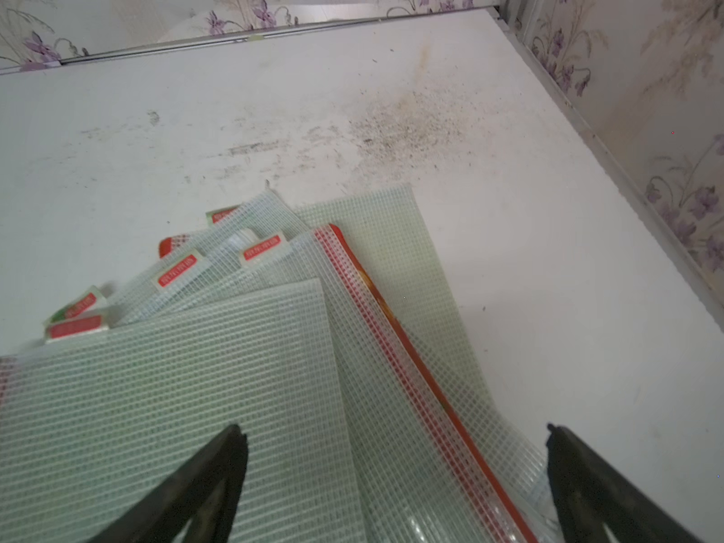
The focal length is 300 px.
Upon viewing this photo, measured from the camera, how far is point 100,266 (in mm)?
218

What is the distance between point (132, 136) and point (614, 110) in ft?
1.51

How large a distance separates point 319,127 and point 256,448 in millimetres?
235

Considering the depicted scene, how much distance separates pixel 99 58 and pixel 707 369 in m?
0.58

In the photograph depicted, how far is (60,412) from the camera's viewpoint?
17.6cm

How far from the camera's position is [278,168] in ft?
0.84

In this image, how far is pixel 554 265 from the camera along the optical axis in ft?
0.67

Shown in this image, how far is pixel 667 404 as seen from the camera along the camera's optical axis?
0.16 m

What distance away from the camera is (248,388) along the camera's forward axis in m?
0.17

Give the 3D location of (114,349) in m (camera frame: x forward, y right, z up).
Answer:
(0.189, -0.143, -0.042)

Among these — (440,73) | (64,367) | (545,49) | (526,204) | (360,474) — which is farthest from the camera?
(545,49)

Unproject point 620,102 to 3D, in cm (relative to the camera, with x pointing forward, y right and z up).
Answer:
(28.6, 26.2, 16.0)

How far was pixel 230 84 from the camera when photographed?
30.6 centimetres

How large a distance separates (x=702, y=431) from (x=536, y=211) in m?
0.15

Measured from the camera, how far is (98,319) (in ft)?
0.64

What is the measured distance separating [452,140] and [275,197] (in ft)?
0.52

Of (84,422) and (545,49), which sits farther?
(545,49)

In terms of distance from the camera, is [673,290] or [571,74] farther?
[571,74]

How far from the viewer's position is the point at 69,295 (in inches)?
8.24

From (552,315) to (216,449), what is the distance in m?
0.20

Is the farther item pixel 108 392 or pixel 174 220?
pixel 174 220

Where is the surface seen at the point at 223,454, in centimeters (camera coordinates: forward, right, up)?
(8.6, -3.7, -4.6)

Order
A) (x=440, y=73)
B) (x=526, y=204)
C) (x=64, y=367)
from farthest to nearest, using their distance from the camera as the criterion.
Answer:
(x=440, y=73) → (x=526, y=204) → (x=64, y=367)
